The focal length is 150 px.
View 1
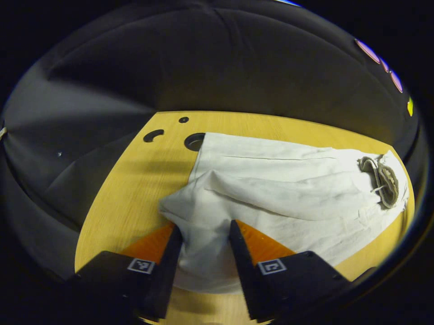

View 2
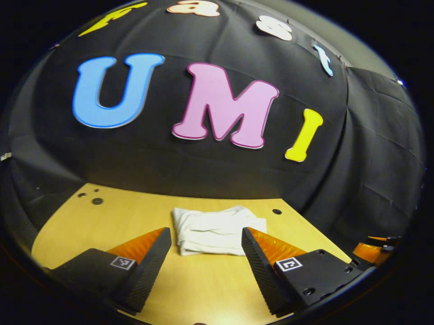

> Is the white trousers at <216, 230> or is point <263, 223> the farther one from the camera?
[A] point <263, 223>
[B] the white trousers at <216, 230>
[A]
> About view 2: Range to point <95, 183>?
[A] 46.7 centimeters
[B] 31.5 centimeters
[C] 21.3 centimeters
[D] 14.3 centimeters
[A]
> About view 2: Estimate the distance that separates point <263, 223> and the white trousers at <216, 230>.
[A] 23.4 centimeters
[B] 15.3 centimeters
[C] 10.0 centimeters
[A]
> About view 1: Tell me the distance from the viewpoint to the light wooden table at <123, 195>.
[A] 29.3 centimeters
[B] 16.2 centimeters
[B]
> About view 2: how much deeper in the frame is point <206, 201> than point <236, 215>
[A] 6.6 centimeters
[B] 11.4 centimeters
[B]
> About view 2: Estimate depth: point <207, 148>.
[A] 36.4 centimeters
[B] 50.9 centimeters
[B]
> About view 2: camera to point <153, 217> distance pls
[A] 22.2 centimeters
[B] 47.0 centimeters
[B]
